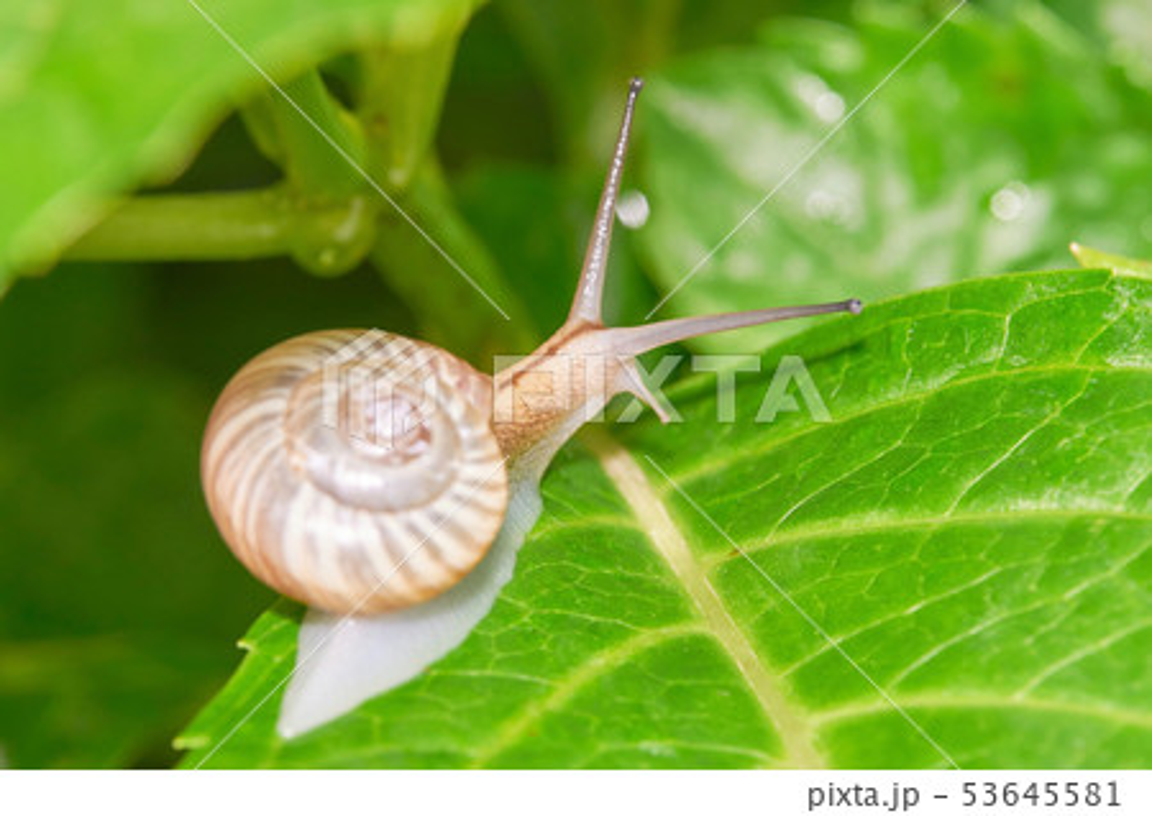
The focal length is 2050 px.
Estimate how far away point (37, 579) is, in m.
0.154
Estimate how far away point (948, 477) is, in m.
0.108
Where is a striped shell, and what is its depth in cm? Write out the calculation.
Location: (357, 469)
Edge pixels: (206, 443), (505, 497)
Size in the image = √((505 - 206)² + (497 - 443)²) = 304 px
Actual size ≈ 1.7 cm
Depth = focal length × actual size / size in the image = 2050 × 1.7 / 304 = 11.5 cm
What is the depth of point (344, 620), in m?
0.114
